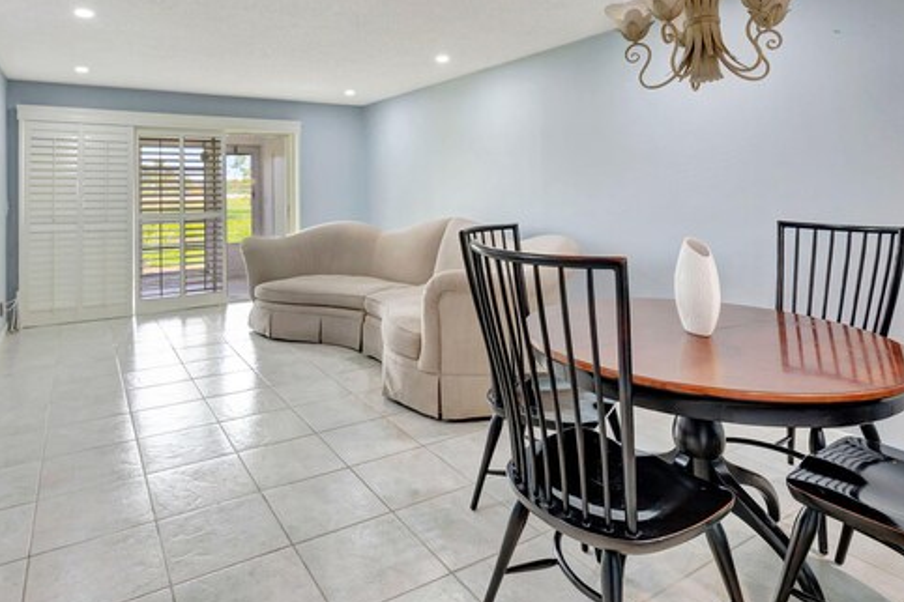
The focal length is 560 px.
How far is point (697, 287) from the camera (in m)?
1.798
